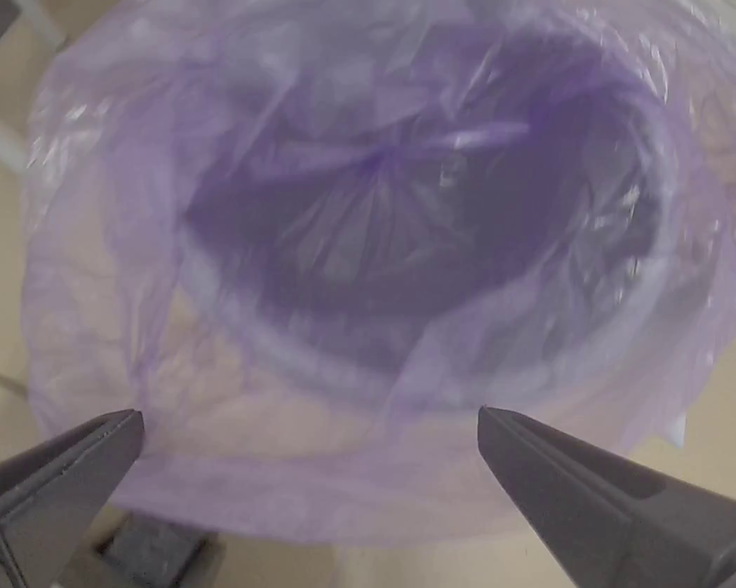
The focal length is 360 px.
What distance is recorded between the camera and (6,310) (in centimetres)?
32.5

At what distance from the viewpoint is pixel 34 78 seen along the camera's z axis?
0.404 meters

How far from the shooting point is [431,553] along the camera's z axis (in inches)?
12.44

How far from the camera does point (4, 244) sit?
1.112ft

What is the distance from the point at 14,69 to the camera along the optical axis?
0.407m

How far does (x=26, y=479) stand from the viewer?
0.041 meters

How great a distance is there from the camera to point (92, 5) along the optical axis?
0.440m

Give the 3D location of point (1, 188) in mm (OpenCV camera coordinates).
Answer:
(-540, -139, 354)

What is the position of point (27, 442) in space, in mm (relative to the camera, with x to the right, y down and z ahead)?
(-380, 193, 298)

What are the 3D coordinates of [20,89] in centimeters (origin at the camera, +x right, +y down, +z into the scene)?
(-61.8, -35.2, 39.8)

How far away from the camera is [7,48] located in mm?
418

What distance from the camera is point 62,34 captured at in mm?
408
